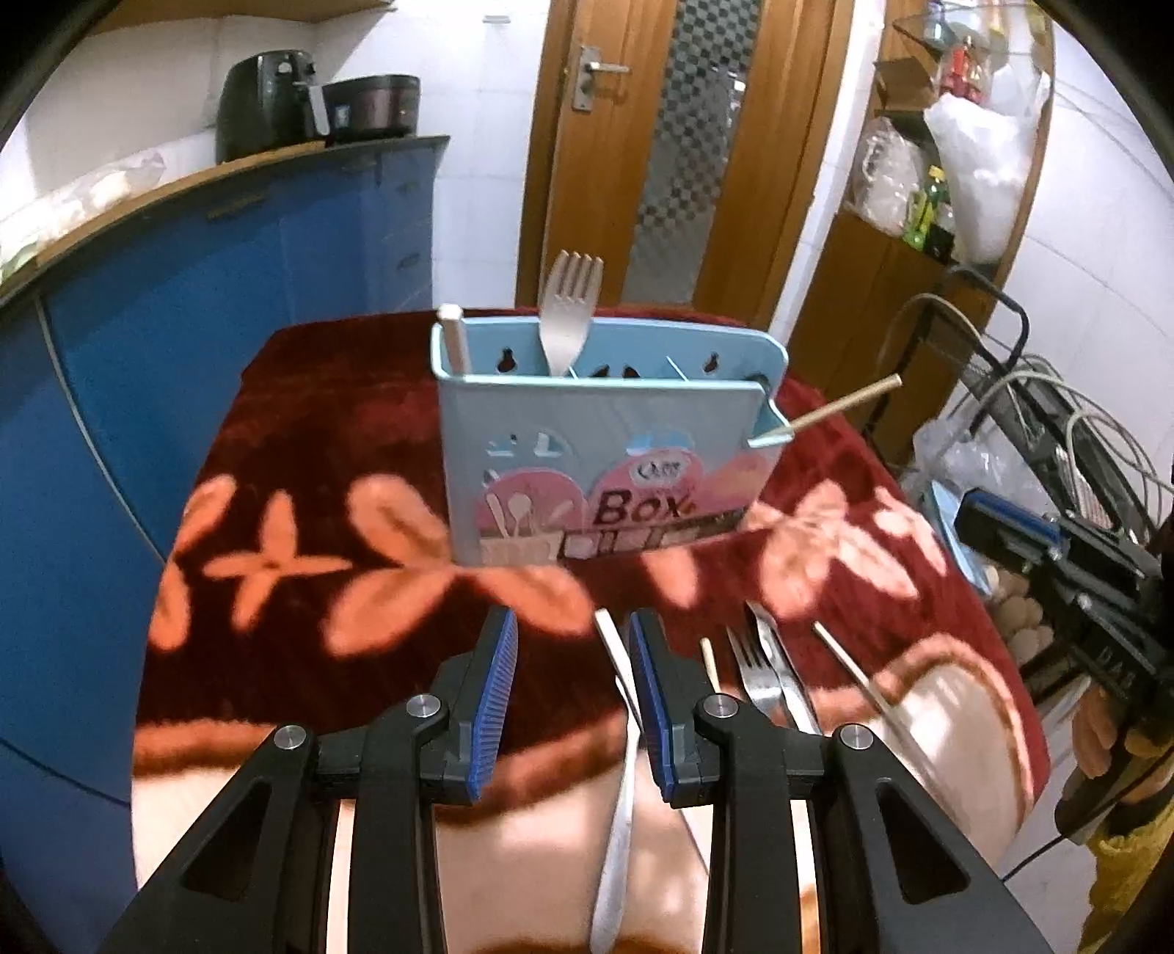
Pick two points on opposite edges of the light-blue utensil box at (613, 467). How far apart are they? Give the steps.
Physical span ≈ 12.7 cm
Edges: (606, 318), (618, 551)
Span in pixels = √((618 − 606)² + (551 − 318)²) = 233 px
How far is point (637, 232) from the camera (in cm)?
106.1
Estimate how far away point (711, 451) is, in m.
0.216
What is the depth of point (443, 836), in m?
0.141
